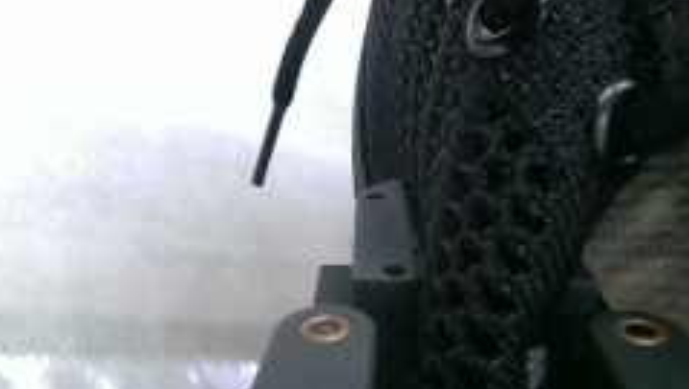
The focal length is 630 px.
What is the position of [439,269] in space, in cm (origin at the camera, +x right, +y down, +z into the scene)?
(1.2, 1.0, 8.0)

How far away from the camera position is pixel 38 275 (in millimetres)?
349

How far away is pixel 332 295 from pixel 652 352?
4.7cm

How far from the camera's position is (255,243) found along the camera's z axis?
1.465 ft

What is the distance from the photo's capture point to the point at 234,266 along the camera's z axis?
42.4 centimetres

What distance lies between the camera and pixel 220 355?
37.0 cm

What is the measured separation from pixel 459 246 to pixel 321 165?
47.8 cm

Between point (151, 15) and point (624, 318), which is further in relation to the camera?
point (151, 15)

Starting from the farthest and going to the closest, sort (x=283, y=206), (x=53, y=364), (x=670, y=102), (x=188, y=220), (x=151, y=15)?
(x=151, y=15) > (x=283, y=206) > (x=188, y=220) > (x=53, y=364) > (x=670, y=102)

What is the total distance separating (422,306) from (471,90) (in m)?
0.03

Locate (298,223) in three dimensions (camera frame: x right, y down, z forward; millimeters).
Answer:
(-34, 23, 487)

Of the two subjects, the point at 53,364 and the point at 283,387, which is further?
the point at 53,364

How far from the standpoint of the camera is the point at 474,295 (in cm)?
7.5

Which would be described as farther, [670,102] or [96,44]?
[96,44]

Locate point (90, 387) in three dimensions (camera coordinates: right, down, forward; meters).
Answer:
(-0.126, 0.097, 0.320)

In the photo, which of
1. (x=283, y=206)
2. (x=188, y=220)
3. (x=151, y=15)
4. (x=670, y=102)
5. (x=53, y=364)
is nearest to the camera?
(x=670, y=102)

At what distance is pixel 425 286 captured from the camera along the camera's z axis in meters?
0.08

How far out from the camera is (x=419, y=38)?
0.10 metres

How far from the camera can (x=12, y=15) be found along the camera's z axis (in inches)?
18.61

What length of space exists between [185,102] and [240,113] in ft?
0.16

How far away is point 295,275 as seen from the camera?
0.45 m

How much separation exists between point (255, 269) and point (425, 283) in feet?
1.18

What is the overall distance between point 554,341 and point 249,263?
0.37 metres
